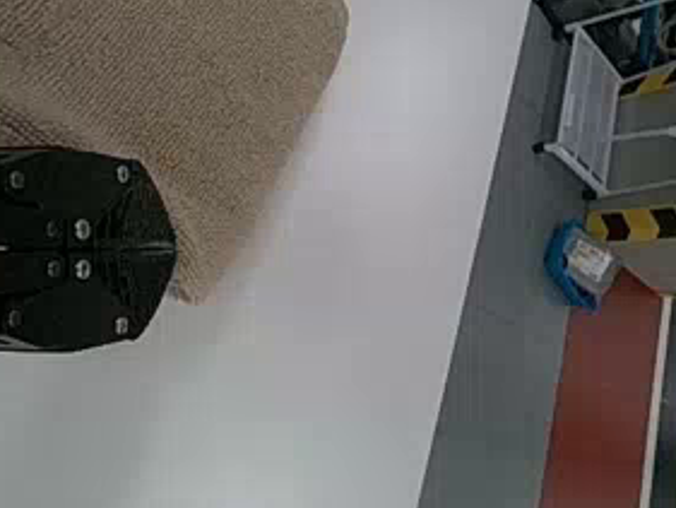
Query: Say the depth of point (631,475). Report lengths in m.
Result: 2.304 metres
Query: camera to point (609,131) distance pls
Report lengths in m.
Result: 2.113 metres
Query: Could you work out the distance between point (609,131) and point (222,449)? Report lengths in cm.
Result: 227.4 centimetres
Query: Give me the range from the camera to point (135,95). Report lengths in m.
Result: 0.224 metres
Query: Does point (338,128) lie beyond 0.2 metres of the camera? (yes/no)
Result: yes
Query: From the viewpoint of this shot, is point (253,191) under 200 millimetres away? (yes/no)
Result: no
